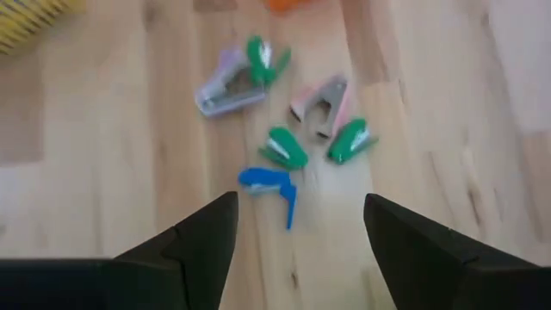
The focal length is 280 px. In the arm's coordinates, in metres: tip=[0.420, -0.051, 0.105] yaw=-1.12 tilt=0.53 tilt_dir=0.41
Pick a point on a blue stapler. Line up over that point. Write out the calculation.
Blue stapler: pixel (261, 180)
Going straight down, the gripper lands at: (286, 203)
Offset right in the image ≈ -0.019 m
Offset up in the image ≈ 0.018 m
Image right, in the arm's axes = (cos(yaw), sin(yaw)) = (cos(-1.12), sin(-1.12)) = (0.436, -0.900)
Image up, in the arm's axes = (-sin(yaw), cos(yaw)) = (0.900, 0.436)
Move = offset right × image right + offset up × image up = -0.019 × (0.436, -0.900) + 0.018 × (0.900, 0.436) = (0.008, 0.025) m
Goal = tip + move = (0.420, -0.051) + (0.008, 0.025) = (0.428, -0.026) m
Length of the move = √(0.008² + 0.025²) = 0.026 m
Lined up to begin with (within 0.02 m)? 0.026 ≥ 0.02, so no
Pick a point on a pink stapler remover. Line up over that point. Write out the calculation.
Pink stapler remover: pixel (330, 93)
Going straight down, the gripper lands at: (286, 203)
Offset right in the image ≈ 0.036 m
Offset up in the image ≈ 0.087 m
Image right, in the arm's axes = (cos(yaw), sin(yaw)) = (cos(-1.12), sin(-1.12)) = (0.436, -0.900)
Image up, in the arm's axes = (-sin(yaw), cos(yaw)) = (0.900, 0.436)
Move = offset right × image right + offset up × image up = 0.036 × (0.436, -0.900) + 0.087 × (0.900, 0.436) = (0.094, 0.006) m
Goal = tip + move = (0.420, -0.051) + (0.094, 0.006) = (0.514, -0.045) m
Length of the move = √(0.094² + 0.006²) = 0.094 m
Lined up to begin with (within 0.02 m)? 0.094 ≥ 0.02, so no
